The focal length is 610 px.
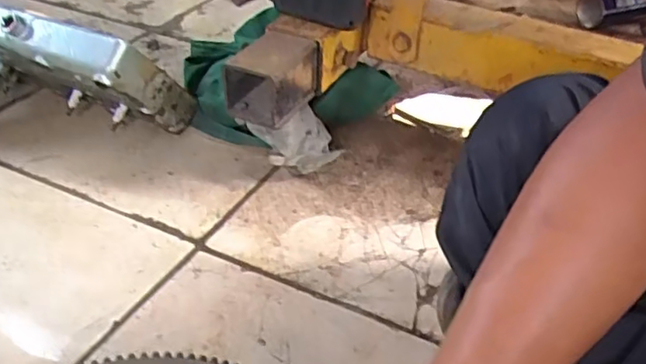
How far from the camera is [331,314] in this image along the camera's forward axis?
0.57 metres

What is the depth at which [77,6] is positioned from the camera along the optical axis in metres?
1.11

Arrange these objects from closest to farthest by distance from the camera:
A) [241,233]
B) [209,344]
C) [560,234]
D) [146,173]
[560,234] < [209,344] < [241,233] < [146,173]

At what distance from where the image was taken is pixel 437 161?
0.78 meters

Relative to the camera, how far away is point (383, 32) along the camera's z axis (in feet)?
2.48

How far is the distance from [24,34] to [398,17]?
43.1 cm

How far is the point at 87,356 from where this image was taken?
0.52m

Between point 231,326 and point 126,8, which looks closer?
point 231,326

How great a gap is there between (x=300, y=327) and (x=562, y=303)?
281 mm

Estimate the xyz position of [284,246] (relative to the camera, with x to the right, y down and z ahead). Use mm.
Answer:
(-41, 69, 641)

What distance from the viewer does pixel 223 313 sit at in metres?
0.56

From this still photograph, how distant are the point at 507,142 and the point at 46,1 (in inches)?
38.15

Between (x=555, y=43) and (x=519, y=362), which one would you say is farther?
(x=555, y=43)

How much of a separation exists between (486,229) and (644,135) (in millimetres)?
139

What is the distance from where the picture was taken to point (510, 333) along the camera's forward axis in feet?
1.08

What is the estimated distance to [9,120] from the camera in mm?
807

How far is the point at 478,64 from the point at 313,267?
308 mm

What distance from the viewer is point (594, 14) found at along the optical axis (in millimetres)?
1071

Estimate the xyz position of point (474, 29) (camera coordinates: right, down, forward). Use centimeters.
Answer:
(17.3, -17.4, 69.1)

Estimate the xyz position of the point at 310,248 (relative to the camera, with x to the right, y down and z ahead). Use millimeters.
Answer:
(-13, 70, 641)

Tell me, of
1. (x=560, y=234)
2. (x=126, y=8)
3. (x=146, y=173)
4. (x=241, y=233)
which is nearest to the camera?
(x=560, y=234)

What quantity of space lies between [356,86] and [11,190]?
1.397ft

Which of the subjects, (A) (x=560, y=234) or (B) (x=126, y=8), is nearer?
(A) (x=560, y=234)
